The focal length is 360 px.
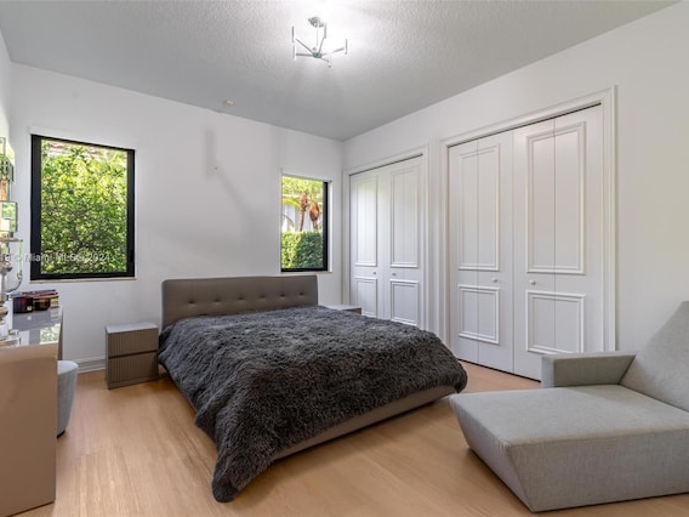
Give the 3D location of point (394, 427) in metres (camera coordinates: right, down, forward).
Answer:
(0.33, 1.10, 2.35)

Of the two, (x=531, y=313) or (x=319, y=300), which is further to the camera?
(x=319, y=300)

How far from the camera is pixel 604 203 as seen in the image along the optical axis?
273 cm

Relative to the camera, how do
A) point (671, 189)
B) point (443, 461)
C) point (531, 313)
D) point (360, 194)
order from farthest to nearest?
point (360, 194), point (531, 313), point (671, 189), point (443, 461)

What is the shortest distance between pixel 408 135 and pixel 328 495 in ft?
12.3

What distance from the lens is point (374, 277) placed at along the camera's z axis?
15.7 feet

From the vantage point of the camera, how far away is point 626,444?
1.58 meters

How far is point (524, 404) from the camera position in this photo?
1868 mm

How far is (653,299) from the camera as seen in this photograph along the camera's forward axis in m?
2.49

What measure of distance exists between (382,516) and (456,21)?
9.90 ft

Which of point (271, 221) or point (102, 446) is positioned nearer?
point (102, 446)

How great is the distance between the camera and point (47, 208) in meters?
3.27

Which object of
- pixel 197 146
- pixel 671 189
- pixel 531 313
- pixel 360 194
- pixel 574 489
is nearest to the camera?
pixel 574 489

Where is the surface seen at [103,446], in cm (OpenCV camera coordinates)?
(-140, 109, 208)

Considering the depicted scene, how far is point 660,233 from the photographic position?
246 centimetres

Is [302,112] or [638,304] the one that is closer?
[638,304]

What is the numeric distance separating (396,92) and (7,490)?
3948 millimetres

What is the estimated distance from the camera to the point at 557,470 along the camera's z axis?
155 centimetres

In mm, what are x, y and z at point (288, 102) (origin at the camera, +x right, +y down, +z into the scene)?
(-607, -1676, 3861)

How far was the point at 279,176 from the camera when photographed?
15.2 ft

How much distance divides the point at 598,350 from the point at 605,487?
4.74 ft

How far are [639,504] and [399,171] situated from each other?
3616mm

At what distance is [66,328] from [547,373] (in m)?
3.92
